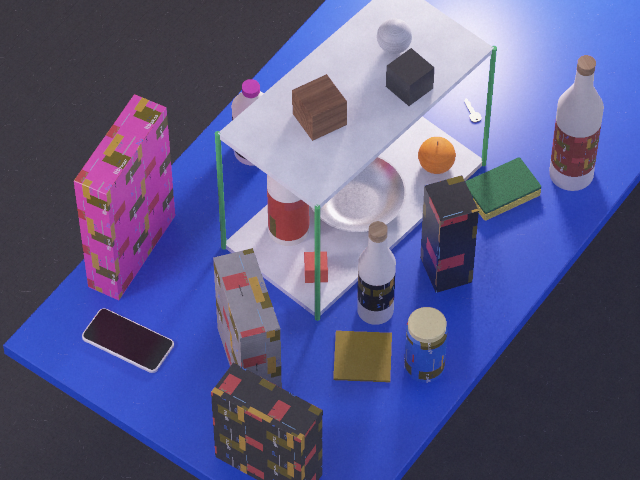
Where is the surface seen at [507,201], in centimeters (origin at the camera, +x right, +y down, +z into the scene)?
(31.5, -6.5, 424.6)

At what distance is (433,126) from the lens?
4354 millimetres

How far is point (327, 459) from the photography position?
399.4 centimetres

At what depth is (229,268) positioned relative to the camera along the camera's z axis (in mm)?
3951

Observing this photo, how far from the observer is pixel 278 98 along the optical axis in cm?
400.4

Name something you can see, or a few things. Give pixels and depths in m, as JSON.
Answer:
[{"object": "block", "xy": [310, 267], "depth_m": 4.142}]

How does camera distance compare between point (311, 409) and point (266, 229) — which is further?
point (266, 229)

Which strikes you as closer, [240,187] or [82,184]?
[82,184]

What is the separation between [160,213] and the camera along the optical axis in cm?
418.6

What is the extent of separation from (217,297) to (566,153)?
646 mm

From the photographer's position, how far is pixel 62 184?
5152mm

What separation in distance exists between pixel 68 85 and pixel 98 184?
4.599 ft

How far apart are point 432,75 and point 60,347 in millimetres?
751

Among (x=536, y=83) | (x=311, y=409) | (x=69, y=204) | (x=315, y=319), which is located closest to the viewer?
(x=311, y=409)

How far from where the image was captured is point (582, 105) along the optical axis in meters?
4.119

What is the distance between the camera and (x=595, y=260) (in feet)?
16.555

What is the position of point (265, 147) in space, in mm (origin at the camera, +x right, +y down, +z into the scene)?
(-85, -145, 3949)

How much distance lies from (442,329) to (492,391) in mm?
922
